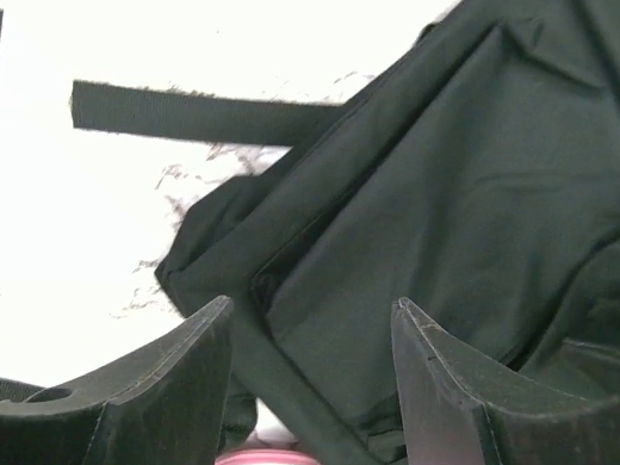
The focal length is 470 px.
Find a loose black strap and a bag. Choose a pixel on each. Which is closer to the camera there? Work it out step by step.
Loose black strap: pixel (187, 113), depth ~ 24.6 cm
Bag: pixel (462, 194), depth ~ 27.3 cm
Depths: 24.6 < 27.3
Answer: loose black strap
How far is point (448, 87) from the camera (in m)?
0.256
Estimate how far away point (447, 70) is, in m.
0.255
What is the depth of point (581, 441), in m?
0.042
